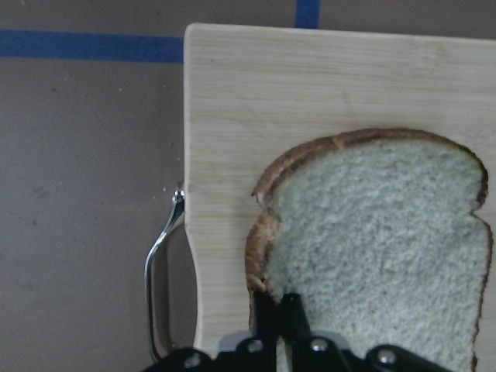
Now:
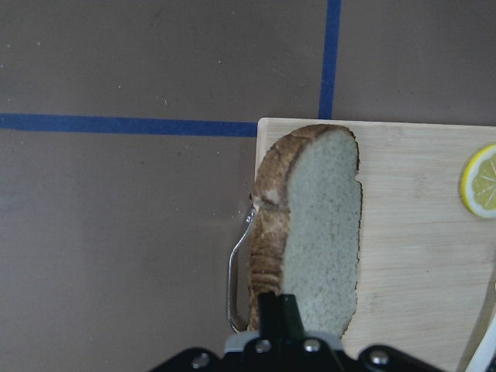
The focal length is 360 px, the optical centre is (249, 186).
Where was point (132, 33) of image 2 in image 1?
out of view
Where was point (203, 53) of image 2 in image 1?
out of view
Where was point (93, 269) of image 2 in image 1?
out of view
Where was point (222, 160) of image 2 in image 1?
[129, 102]
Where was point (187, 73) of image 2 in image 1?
out of view
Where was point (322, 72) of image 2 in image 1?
out of view
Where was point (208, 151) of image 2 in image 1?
[103, 87]
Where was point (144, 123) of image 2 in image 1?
out of view
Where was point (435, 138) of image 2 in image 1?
out of view
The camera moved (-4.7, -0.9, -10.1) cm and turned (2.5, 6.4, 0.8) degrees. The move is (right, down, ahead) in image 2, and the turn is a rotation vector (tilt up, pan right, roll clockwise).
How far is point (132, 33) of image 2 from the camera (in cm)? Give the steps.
In image 1: out of view, so can't triangulate
Depth ≈ 21.5 cm
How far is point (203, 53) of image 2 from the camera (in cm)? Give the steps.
In image 1: out of view, so can't triangulate
Depth ≈ 22.6 cm
